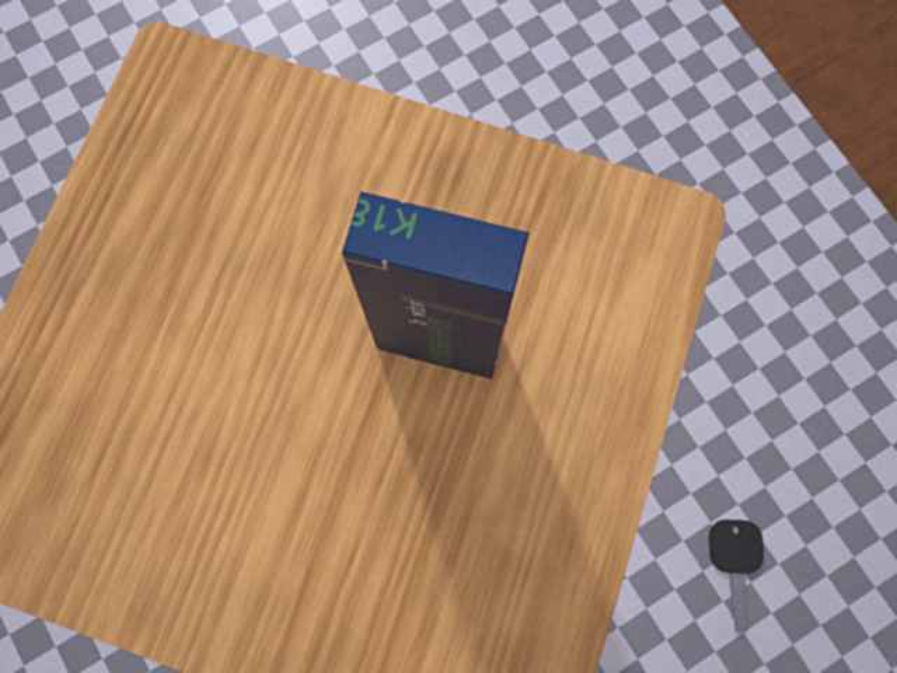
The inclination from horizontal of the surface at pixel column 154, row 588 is 0°.
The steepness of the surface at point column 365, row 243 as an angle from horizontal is 0°.
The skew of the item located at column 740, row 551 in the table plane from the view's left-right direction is 87°.
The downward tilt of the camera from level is 76°.
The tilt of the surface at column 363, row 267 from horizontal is 90°.
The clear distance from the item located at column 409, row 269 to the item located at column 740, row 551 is 13.9 centimeters.
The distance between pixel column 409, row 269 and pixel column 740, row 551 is 25.1 centimeters.
